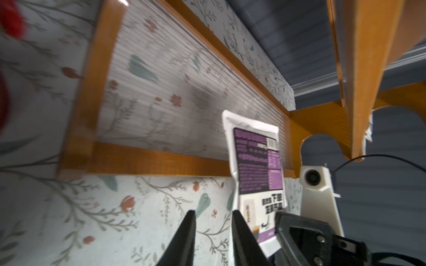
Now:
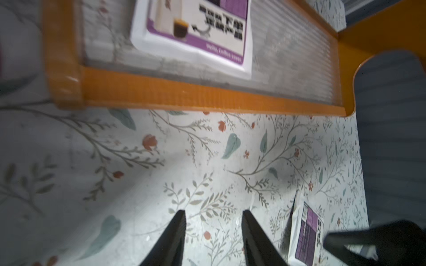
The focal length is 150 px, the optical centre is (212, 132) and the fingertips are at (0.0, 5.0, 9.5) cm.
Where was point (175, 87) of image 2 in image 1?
[163, 157]
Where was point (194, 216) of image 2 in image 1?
out of view
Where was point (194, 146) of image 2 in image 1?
[168, 207]
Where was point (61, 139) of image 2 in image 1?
[39, 202]
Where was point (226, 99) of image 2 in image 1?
[204, 166]
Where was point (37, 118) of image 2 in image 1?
[21, 180]
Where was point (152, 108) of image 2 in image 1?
[140, 175]
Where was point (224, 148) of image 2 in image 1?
[195, 208]
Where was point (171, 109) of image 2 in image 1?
[156, 175]
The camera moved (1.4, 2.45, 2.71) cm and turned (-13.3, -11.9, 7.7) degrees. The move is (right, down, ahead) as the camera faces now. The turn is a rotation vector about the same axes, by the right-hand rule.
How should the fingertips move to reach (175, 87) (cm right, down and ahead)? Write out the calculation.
Same point in image 1: (163, 157)
Lens distortion: small, but non-square pixels can throw off triangulation
Depth by eye ≈ 11.3 cm
Right of the camera ≈ -2.8 cm
Down from the camera ≈ -3.2 cm
Offset = (right, down, depth) - fingertips = (-2.8, -3.2, 11.3) - (0.0, 5.0, 9.5) = (-2.8, -8.2, 1.8) cm
Between the fingers? no
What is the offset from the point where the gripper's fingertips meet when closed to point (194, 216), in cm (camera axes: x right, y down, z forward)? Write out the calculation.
Same point in image 1: out of view, so can't triangulate
Depth by eye ≈ 14.1 cm
Right of the camera ≈ -1.7 cm
Down from the camera ≈ 7.4 cm
Offset = (right, down, depth) - fingertips = (-1.7, 7.4, 14.1) - (0.0, 5.0, 9.5) = (-1.7, 2.4, 4.6) cm
Between the fingers? no
